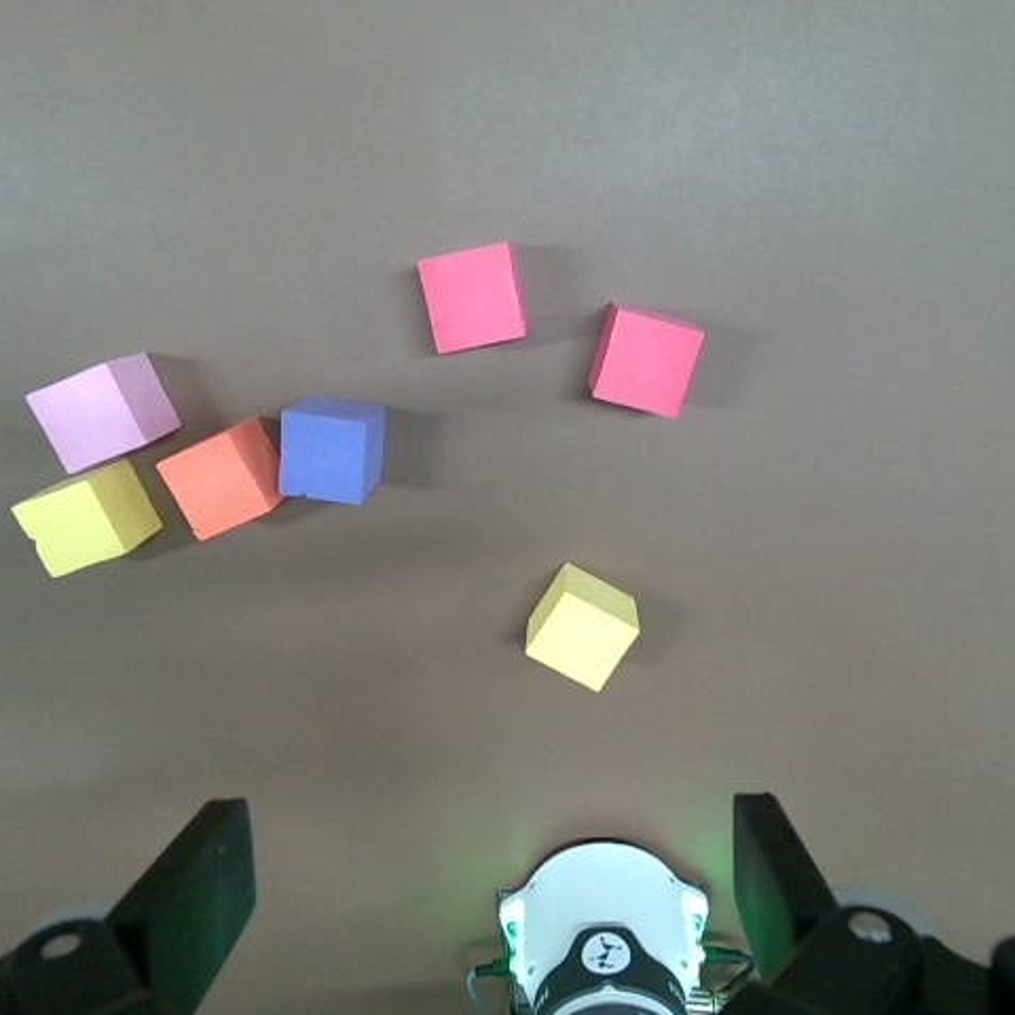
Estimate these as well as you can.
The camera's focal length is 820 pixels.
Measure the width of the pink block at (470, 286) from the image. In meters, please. 0.060 m
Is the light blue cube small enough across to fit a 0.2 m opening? yes
